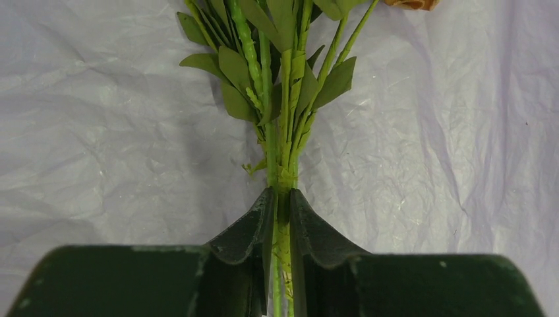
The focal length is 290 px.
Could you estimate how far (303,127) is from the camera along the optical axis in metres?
0.136

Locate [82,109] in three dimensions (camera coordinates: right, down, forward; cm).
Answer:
(-10.1, -2.6, 14.1)

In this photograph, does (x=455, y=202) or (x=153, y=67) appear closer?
(x=153, y=67)

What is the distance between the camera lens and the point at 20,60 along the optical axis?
0.431 ft

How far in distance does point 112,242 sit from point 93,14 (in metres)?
0.115

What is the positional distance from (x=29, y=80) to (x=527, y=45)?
1.004 feet

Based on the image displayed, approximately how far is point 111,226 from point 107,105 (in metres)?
0.063

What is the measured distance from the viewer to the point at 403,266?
1.31 inches

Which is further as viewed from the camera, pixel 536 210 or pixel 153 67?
pixel 536 210

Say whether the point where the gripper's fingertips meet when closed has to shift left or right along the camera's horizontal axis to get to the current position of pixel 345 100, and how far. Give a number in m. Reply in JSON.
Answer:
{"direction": "right", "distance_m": 0.038}

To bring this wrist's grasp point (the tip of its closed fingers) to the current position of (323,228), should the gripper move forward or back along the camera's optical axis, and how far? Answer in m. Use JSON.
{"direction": "back", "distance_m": 0.055}

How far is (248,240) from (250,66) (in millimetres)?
85

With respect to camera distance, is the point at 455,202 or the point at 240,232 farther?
the point at 455,202

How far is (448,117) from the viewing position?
0.609 ft

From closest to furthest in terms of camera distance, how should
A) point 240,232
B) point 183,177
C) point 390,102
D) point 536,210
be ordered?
point 240,232 → point 183,177 → point 390,102 → point 536,210

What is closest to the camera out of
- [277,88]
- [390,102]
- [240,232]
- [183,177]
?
[240,232]

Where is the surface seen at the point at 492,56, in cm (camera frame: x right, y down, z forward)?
(13.3, -6.7, 18.0)

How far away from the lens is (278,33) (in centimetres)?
11.4

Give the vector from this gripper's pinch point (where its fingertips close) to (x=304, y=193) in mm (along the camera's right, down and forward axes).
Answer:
(14, 2, 22)

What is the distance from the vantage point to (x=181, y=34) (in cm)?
14.7

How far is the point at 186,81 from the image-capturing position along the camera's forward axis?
151 millimetres

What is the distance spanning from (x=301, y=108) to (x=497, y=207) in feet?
0.613

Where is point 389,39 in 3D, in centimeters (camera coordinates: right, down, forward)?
(6.4, -7.3, 17.2)

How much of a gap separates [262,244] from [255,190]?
0.088 meters

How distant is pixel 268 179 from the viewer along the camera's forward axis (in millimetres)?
143

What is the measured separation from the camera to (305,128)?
140mm

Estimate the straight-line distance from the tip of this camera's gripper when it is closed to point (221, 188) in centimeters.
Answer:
3.7
